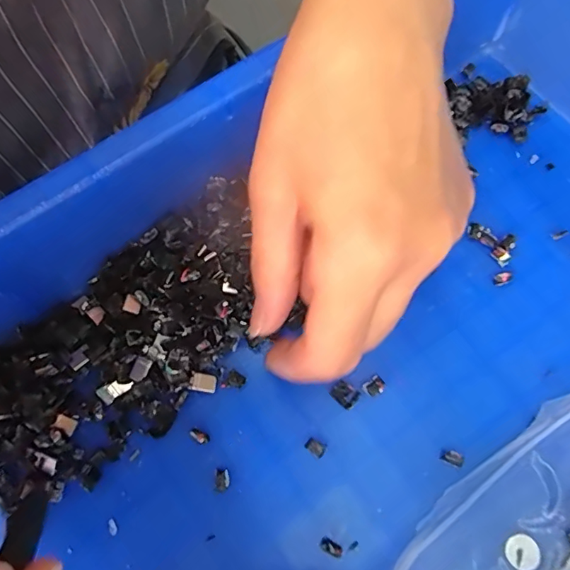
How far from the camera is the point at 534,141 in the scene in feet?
0.844

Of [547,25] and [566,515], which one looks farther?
[547,25]

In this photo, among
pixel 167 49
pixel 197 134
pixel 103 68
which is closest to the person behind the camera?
pixel 197 134

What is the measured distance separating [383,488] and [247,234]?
0.399ft

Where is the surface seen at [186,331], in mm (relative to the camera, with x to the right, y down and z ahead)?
(-44, 21, 218)

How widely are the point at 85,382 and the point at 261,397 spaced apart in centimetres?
7.9

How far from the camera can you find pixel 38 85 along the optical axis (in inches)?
8.00

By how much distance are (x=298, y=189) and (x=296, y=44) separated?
0.042 m

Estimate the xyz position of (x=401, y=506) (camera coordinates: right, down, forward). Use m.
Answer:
(0.048, 0.091, 0.201)

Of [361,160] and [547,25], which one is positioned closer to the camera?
[361,160]

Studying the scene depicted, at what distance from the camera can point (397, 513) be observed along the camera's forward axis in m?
0.200

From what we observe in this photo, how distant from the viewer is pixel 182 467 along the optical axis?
8.15 inches

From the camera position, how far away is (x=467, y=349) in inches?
8.77

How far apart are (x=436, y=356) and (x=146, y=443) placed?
0.133 meters

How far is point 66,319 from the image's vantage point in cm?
21.1

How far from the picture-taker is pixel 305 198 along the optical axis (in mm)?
142

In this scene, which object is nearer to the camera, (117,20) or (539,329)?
(117,20)

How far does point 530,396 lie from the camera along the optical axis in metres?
0.213

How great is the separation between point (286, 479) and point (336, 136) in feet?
0.469

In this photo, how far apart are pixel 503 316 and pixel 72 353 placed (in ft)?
0.635

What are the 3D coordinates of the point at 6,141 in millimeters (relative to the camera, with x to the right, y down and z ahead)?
(-120, -62, 210)

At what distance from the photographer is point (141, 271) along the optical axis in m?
0.217

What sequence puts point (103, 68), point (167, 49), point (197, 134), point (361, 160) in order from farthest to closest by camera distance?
1. point (167, 49)
2. point (103, 68)
3. point (197, 134)
4. point (361, 160)
